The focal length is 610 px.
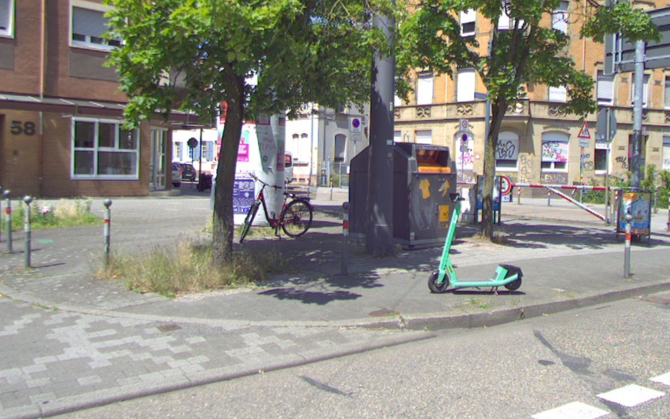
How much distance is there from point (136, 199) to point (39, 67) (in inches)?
220

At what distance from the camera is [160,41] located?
300 inches

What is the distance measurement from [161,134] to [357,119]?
19.5 m

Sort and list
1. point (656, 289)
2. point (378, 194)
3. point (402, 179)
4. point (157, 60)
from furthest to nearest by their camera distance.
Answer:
1. point (402, 179)
2. point (378, 194)
3. point (656, 289)
4. point (157, 60)

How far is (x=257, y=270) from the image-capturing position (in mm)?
8043

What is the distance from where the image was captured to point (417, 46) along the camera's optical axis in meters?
11.3

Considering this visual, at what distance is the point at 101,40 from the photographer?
863 cm

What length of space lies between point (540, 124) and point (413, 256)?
2405cm

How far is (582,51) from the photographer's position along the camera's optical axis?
31748 millimetres

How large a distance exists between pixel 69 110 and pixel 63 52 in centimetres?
268

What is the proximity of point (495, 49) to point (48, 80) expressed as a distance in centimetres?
1683

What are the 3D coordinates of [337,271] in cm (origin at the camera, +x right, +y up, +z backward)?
(5, -80, -838)

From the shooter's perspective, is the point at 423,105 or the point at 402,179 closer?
the point at 402,179

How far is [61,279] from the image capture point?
7.64 m

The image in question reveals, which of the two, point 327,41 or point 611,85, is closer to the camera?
point 327,41

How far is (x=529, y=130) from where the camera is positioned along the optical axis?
3133cm

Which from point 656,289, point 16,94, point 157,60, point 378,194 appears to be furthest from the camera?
point 16,94

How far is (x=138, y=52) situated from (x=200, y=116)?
1.02 m

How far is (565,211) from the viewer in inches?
885

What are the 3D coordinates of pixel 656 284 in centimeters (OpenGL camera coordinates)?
(443, -100, -842)

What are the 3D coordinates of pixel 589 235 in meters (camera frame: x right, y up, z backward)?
(5.79, -0.58, -13.88)

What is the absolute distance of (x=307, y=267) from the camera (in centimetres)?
861
